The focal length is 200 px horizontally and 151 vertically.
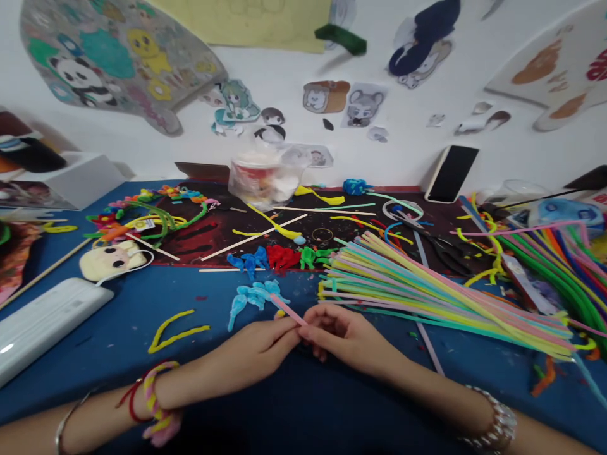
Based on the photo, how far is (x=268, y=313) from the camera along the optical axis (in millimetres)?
273

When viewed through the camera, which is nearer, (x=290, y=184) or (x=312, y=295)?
(x=312, y=295)

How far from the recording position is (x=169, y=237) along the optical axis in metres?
0.358

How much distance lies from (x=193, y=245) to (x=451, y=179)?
1.941 feet

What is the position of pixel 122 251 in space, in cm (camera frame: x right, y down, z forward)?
(-28.7, 5.1, 30.6)

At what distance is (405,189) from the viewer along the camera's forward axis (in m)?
0.565

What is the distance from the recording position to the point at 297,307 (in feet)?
0.936

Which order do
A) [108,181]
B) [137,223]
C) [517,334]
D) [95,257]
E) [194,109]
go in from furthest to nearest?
1. [194,109]
2. [108,181]
3. [137,223]
4. [95,257]
5. [517,334]

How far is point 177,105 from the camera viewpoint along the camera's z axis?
0.388 metres

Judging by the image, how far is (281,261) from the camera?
0.325 m

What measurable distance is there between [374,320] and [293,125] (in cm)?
49.7

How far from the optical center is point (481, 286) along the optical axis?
1.135ft

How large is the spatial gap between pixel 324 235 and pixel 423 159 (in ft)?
1.185

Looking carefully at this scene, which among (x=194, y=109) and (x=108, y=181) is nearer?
(x=108, y=181)

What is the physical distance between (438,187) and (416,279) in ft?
1.114

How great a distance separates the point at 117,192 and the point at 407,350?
0.747 meters

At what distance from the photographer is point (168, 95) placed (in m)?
0.368

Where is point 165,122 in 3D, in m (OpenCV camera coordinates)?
(-0.285, -0.285, 0.413)

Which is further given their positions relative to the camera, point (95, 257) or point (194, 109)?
point (194, 109)

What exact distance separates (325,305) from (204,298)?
0.180 meters

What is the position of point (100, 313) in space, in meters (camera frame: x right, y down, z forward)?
(-0.280, 0.157, 0.262)

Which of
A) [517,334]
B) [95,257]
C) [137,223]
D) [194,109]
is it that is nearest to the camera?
[517,334]

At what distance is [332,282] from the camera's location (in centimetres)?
28.9
